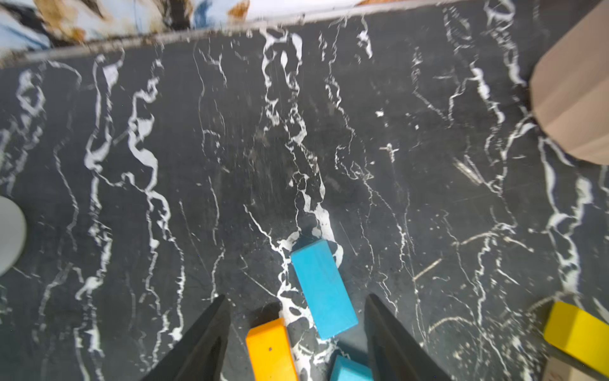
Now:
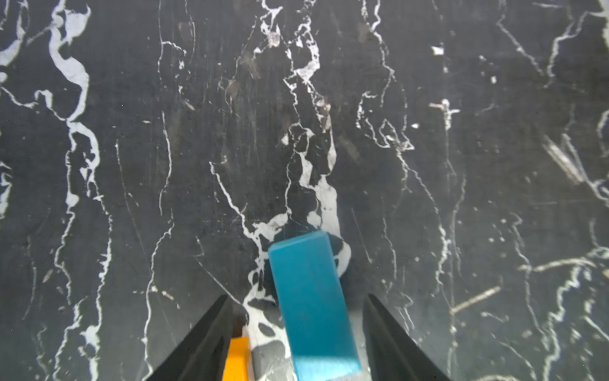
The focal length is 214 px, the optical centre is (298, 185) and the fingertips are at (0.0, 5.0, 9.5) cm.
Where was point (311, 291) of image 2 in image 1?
[320, 279]
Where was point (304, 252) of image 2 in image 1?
[313, 254]
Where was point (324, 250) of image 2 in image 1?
[325, 251]
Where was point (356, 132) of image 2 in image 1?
[335, 172]
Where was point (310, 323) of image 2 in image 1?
[323, 297]
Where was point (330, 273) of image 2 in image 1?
[331, 266]
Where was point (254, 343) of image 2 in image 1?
[288, 321]
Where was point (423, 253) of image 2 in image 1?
[389, 244]
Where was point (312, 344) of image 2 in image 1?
[325, 311]
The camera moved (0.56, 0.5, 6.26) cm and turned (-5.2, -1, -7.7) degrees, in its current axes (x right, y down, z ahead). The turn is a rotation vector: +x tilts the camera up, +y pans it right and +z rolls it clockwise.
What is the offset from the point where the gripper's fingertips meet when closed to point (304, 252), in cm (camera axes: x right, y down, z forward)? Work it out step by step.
Same point in image 1: (313, 254)
Lens distortion: small, but non-square pixels can throw off triangulation
Depth by eye ≈ 9.8 cm
Right of the camera ≈ 0.3 cm
Down from the camera ≈ 2.9 cm
From the fingertips = (right, down, depth) − fingertips = (0.3, 2.9, 9.8) − (0.0, 5.0, 9.5) = (0.3, -2.1, 0.3) cm
Would closing now pinch that exact spot? maybe
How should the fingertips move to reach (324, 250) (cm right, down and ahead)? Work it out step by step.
Same point in image 1: (325, 251)
Lens distortion: small, but non-square pixels can throw off triangulation
Depth by eye ≈ 9.8 cm
Right of the camera ≈ 1.2 cm
Down from the camera ≈ 2.8 cm
From the fingertips = (right, down, depth) − fingertips = (1.2, 2.8, 9.8) − (0.0, 5.0, 9.5) = (1.2, -2.2, 0.3) cm
Would closing now pinch that exact spot? no
